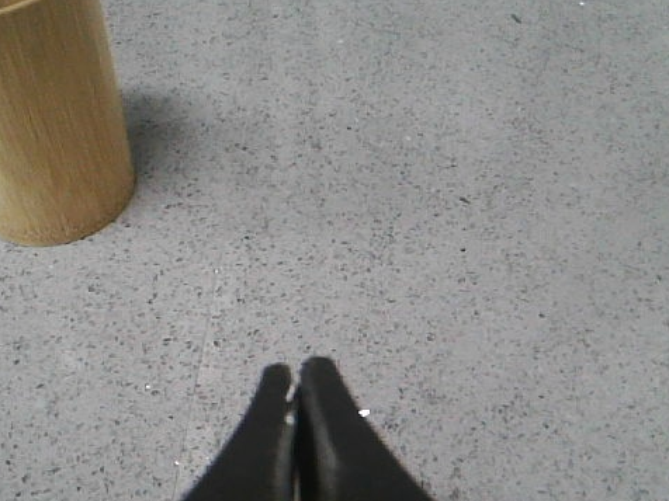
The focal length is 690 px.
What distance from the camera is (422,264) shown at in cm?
34.1

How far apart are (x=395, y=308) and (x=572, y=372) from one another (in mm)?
81

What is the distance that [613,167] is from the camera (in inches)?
15.46

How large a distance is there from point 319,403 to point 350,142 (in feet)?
0.99

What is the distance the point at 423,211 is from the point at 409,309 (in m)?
0.06

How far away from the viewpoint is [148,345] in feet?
0.99

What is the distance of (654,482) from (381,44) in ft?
0.95

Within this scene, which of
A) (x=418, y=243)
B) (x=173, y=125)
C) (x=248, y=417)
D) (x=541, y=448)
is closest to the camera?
(x=248, y=417)

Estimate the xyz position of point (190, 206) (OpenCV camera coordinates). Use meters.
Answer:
(-0.074, -0.022, 0.350)

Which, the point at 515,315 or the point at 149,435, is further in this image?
the point at 515,315

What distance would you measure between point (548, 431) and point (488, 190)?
0.13 meters

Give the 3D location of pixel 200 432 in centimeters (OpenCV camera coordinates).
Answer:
(-5.4, 7.4, 28.0)

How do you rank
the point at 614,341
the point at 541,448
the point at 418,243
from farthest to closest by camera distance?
the point at 418,243 → the point at 614,341 → the point at 541,448

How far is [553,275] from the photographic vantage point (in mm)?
344

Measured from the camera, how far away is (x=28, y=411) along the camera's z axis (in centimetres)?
27.9

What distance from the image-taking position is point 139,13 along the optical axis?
0.44 metres

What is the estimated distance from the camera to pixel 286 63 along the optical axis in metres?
0.43

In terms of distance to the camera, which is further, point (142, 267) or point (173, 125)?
point (173, 125)

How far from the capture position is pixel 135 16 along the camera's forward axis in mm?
442

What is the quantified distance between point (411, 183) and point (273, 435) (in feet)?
0.97

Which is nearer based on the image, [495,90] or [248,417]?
[248,417]

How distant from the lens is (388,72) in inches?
16.88

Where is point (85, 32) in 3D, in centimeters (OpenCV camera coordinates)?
(-9.6, -8.4, 26.0)
